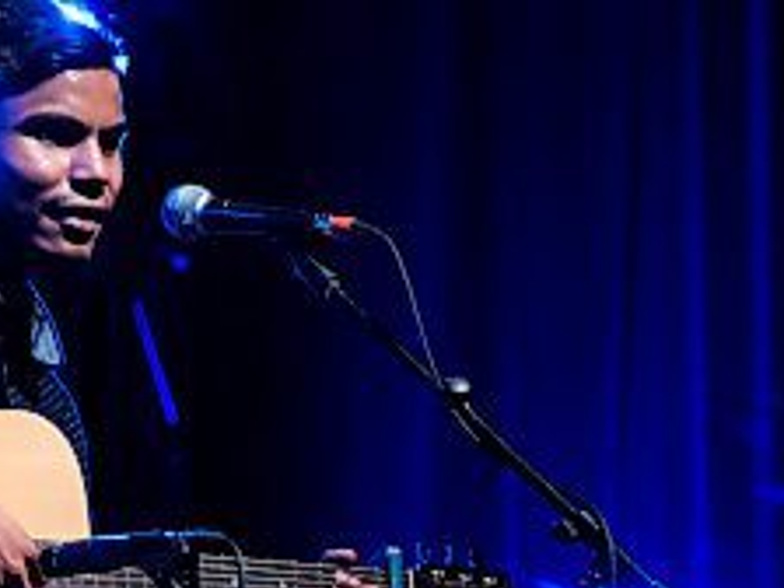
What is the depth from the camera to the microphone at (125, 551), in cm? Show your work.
Edges: (39, 556), (194, 552)
True span across the view ~ 15.7 cm
Span in pixels = sqrt((194 - 39)**2 + (556 - 552)**2) = 155 px
Focal length ~ 4280 px
Distance from the camera = focal length * true span / span in pixels = 4280 * 15.7 / 155 = 433.5 cm
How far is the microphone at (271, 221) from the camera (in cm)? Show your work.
Edges: (159, 219), (356, 220)
True span across the view ~ 24.3 cm
Span in pixels = sqrt((356 - 159)**2 + (220 - 219)**2) = 197 px
Distance from the camera = focal length * true span / span in pixels = 4280 * 24.3 / 197 = 527.9 cm
